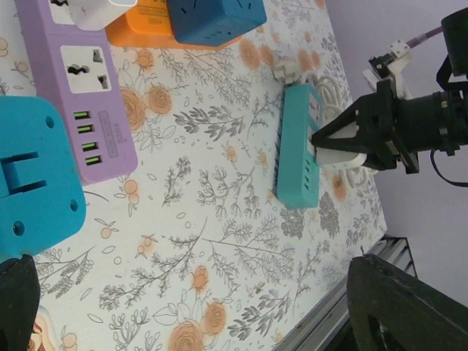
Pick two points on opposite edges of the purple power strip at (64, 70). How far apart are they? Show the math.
Physical size ≈ 5.6 cm
Opposite edges: (34, 78), (111, 58)
Size in pixels = √((111 - 34)² + (78 - 58)²) = 80 px
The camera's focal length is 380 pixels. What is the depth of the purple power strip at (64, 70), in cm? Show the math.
Distance = focal length × physical size / size in pixels = 380 × 5.6 / 80 = 26.6 cm
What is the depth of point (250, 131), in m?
0.44
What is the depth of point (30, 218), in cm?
14.8
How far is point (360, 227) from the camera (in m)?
0.59
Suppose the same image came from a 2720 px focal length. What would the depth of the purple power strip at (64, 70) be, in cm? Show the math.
Distance = focal length × physical size / size in pixels = 2720 × 5.6 / 80 = 190.4 cm
